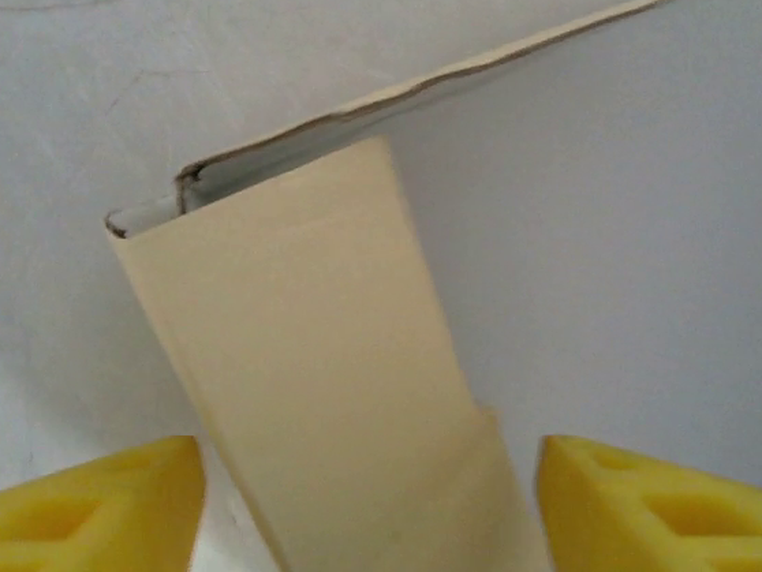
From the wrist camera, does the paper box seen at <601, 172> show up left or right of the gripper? Right
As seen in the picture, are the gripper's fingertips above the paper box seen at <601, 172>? No
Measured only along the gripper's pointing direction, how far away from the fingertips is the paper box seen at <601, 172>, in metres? Approximately 0.057 meters
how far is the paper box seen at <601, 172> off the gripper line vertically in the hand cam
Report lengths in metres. Up: 0.035 meters
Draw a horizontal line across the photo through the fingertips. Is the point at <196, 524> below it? Yes
